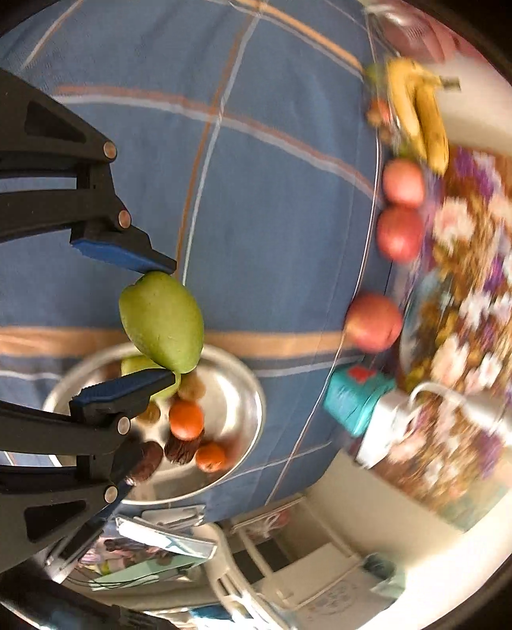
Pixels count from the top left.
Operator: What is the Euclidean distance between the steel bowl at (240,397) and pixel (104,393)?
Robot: They're about 0.190m apart.
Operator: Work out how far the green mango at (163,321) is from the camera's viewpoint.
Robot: 0.098m from the camera.
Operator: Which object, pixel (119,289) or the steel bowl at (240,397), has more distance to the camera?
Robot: The steel bowl at (240,397) is farther.
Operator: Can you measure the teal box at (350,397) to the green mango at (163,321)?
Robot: Around 0.291m.
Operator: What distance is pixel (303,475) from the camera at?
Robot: It's roughly 0.436m from the lens.
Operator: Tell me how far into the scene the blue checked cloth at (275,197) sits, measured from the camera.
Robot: Roughly 0.200m from the viewpoint.
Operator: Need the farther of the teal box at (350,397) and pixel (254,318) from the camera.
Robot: It's the teal box at (350,397).
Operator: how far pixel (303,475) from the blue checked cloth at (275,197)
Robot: About 0.527m.
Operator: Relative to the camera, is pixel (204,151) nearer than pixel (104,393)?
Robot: No
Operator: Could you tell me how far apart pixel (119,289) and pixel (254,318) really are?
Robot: Straight line: 0.125m.
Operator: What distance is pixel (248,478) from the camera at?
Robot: Close to 0.341m.
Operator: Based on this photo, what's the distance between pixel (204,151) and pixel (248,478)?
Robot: Just about 0.442m.
